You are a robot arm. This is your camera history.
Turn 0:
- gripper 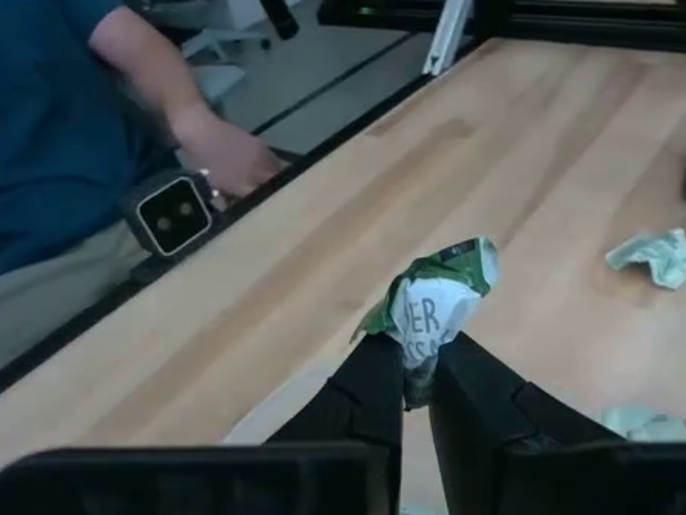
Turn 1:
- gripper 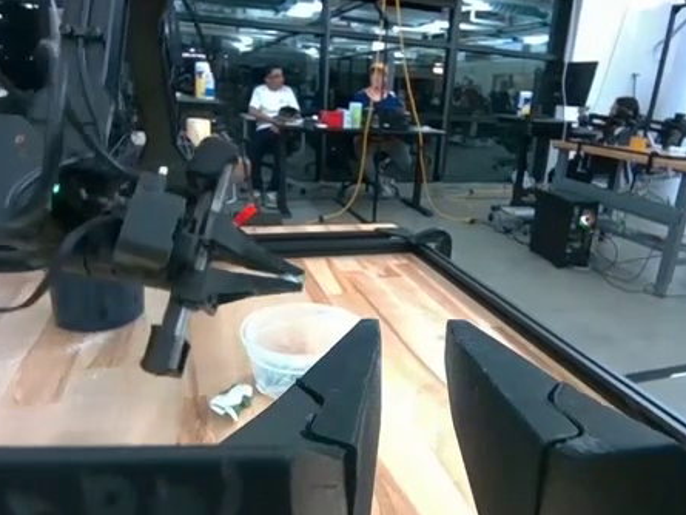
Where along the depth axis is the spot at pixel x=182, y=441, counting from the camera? 37.2 cm.
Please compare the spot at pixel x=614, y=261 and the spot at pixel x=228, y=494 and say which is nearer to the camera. The spot at pixel x=228, y=494.
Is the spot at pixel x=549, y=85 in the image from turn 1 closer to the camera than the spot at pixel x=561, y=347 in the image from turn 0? No.
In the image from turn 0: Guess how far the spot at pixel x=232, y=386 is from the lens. 27.2 cm.
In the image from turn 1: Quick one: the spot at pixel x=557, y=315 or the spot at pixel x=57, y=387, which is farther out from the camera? The spot at pixel x=557, y=315.
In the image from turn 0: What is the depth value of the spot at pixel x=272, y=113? 262.6 cm.
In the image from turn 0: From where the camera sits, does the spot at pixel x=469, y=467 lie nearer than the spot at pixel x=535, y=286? Yes.
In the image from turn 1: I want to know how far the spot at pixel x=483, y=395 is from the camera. 7.8 cm.
